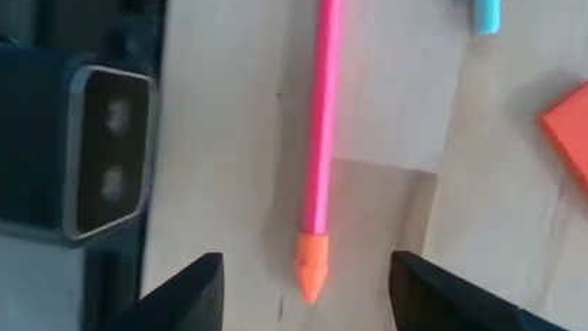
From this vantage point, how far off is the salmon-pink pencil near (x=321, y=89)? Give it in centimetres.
14.9 cm.

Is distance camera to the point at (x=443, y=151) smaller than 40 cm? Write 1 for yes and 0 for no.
1

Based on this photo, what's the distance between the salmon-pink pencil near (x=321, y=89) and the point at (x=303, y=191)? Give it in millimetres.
34 mm.

